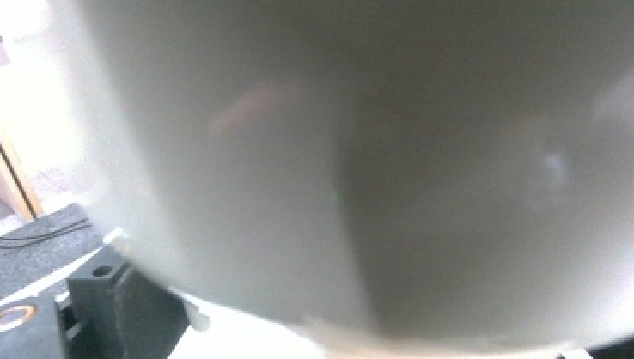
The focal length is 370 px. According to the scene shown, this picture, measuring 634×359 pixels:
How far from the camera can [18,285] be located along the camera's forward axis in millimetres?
1229

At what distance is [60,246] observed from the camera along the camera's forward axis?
1375 mm

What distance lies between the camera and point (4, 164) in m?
1.324

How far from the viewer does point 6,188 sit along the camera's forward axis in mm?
1394

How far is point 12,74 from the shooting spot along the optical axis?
1236 mm

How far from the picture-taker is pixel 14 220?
1461 mm
